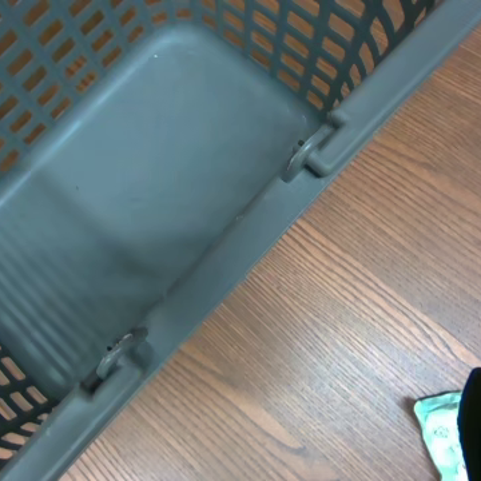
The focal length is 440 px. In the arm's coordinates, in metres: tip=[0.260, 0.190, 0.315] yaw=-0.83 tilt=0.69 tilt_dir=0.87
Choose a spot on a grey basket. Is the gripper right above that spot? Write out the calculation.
Grey basket: at (162, 131)
Spot straight below the gripper: (239, 356)
Gap right in the image ≈ -0.075 m
Gap up in the image ≈ 0.223 m
Image right, in the arm's axes = (cos(yaw), sin(yaw)) = (cos(-0.83), sin(-0.83)) = (0.675, -0.738)
Image up, in the arm's axes = (-sin(yaw), cos(yaw)) = (0.738, 0.675)
Move = gap right * image right + gap up * image up = -0.075 * (0.675, -0.738) + 0.223 * (0.738, 0.675) = (0.114, 0.206) m
New position = tip + move = (0.260, 0.190) + (0.114, 0.206) = (0.374, 0.396) m
Distance to move = sqrt(0.114^2 + 0.206^2) = 0.235 m
Lined up (within 0.02 m)? 0.235 >= 0.02, so no
